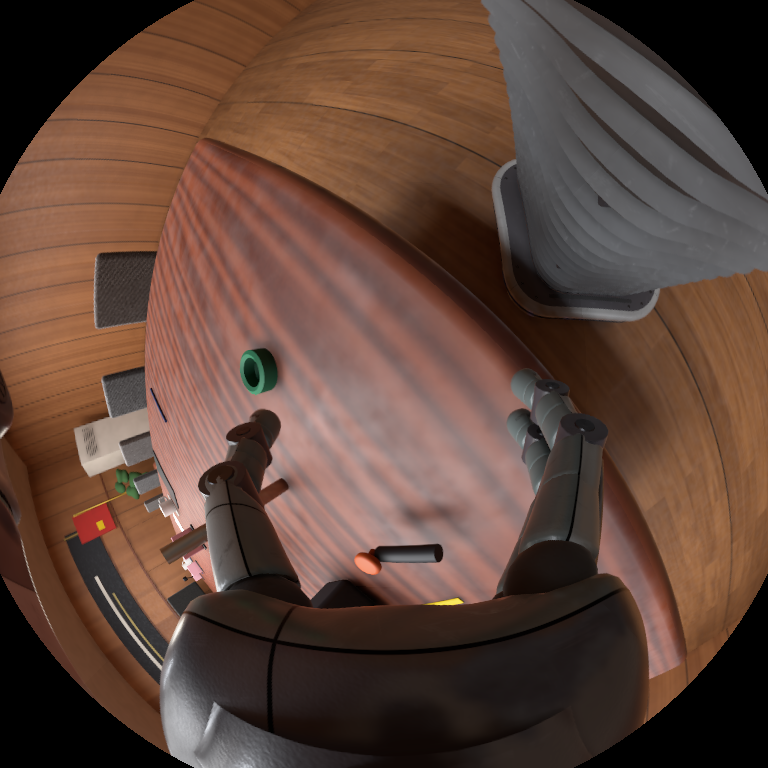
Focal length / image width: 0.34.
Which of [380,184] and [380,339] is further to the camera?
[380,184]

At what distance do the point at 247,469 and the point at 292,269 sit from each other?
19.5cm

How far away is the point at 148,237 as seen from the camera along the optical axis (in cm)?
224.0

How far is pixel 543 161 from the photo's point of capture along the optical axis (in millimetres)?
189

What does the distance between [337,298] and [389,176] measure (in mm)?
1067

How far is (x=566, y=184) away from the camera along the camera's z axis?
159mm

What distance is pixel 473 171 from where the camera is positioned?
0.71 meters

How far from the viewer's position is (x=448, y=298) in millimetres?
161

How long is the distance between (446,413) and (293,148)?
5.930 ft

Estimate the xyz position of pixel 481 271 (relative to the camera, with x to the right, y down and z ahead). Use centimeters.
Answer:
(34.7, -40.1, 81.5)

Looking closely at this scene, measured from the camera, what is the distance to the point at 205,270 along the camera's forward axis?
0.30 m

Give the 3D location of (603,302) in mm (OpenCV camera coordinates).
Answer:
(548, -203, 457)

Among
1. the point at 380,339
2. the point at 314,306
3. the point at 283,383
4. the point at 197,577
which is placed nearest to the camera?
the point at 380,339

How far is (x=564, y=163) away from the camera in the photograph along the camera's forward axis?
0.13 m

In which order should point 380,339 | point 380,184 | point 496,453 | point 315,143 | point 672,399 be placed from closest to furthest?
point 496,453 → point 380,339 → point 672,399 → point 380,184 → point 315,143

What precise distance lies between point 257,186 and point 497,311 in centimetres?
81.8

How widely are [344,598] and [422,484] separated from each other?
0.23 m

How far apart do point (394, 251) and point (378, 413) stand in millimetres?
125

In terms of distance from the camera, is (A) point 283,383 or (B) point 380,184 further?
(B) point 380,184

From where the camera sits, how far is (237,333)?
0.28 meters

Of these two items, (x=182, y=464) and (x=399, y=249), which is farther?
(x=182, y=464)

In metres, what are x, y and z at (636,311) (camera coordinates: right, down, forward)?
(0.641, -0.184, 0.412)

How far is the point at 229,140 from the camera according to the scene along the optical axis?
4.344 ft
